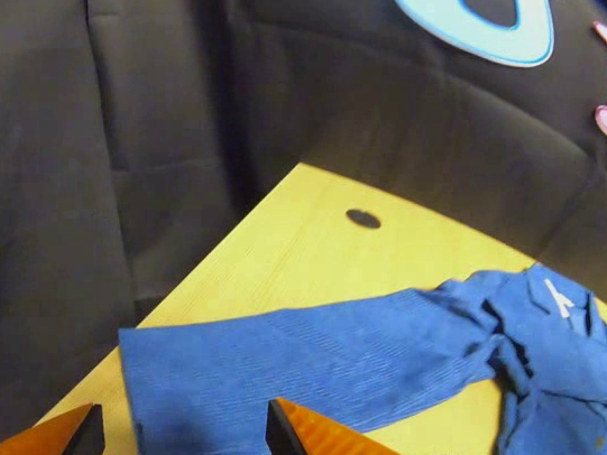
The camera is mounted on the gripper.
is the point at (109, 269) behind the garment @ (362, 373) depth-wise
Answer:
Yes
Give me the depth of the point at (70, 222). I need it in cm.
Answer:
55.3 centimetres
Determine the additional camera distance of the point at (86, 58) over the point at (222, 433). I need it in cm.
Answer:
28.3 centimetres
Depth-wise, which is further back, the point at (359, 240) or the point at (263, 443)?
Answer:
The point at (359, 240)
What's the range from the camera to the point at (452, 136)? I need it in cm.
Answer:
55.8 centimetres
